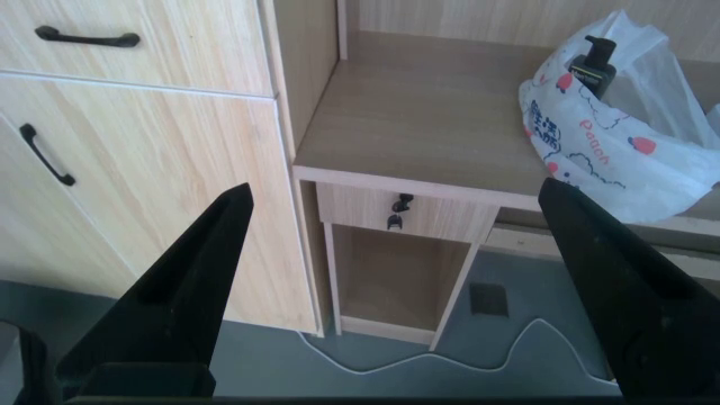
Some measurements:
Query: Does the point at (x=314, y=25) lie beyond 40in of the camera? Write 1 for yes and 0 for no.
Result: 0
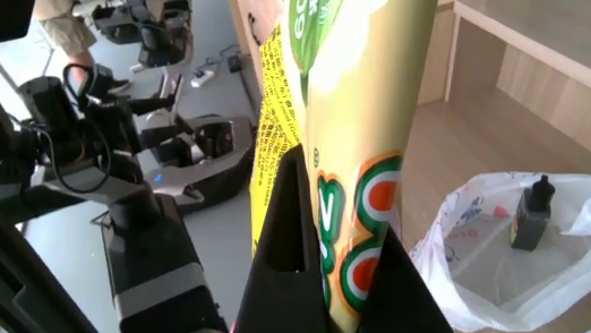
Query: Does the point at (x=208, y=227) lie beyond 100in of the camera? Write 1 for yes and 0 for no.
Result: 0
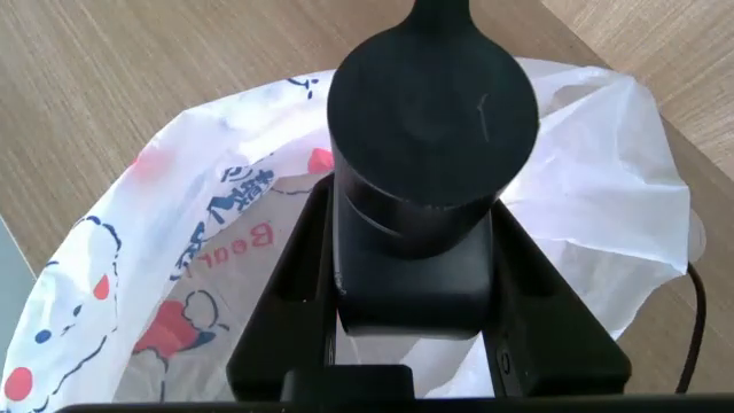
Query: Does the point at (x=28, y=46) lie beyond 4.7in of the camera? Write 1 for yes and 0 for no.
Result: 1
